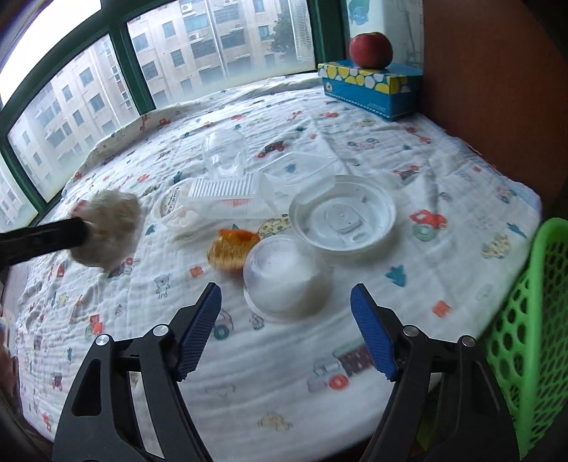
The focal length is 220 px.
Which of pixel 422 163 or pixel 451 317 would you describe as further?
pixel 422 163

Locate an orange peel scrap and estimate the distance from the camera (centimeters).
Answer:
(231, 249), 18.3 centimeters

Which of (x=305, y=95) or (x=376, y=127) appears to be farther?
(x=305, y=95)

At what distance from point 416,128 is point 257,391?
412mm

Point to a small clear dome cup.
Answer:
(284, 281)

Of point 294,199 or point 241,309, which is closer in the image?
point 241,309

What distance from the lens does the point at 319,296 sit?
15.5 centimetres

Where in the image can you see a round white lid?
(343, 217)

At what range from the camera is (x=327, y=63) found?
1.278ft

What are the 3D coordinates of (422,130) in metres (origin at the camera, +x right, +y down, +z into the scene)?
(0.230, -0.166, 0.289)

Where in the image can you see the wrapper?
(107,231)

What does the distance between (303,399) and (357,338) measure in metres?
0.05

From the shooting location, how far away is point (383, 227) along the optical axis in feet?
0.58

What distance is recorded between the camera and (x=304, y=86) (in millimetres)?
522

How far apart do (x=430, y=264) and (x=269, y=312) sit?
0.13m

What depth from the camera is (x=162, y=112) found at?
0.50 m

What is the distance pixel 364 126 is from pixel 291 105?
0.637 feet

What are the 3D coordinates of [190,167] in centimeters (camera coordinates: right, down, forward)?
(-15.2, -9.8, 31.6)

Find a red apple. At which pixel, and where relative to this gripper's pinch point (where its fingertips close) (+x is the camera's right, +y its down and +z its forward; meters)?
(371, 50), offset (0.154, -0.361, 0.145)

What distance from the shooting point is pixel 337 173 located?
0.25m

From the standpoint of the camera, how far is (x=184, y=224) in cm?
23.9

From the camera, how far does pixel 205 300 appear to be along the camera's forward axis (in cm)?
9.5

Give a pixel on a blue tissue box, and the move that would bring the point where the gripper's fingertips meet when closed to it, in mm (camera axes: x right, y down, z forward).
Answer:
[369,89], offset (149, -287, 184)
